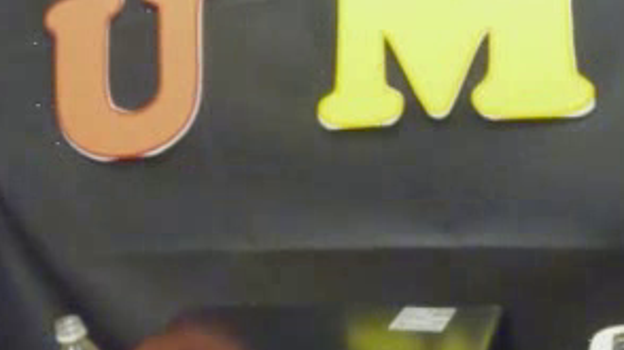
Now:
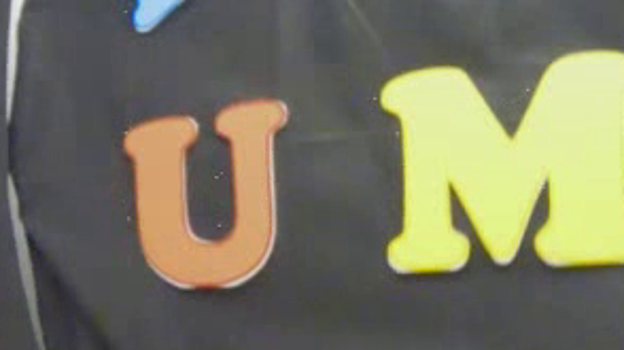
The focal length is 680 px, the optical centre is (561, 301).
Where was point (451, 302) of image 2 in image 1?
[383, 162]
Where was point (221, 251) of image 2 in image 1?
[143, 119]
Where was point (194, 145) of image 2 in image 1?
[119, 14]
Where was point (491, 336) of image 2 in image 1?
[424, 196]
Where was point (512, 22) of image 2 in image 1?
out of view
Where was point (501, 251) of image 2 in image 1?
[437, 105]
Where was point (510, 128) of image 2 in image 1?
out of view
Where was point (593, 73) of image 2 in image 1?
out of view
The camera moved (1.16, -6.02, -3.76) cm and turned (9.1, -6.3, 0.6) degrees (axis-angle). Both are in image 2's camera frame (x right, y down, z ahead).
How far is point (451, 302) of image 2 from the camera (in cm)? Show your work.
In image 1: (383, 162)
Lens distortion: too large to triangulate
Estimated depth ≈ 89.2 cm
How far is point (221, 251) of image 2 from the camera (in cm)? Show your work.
In image 1: (143, 119)
Lens distortion: too large to triangulate
Estimated depth ≈ 93.6 cm
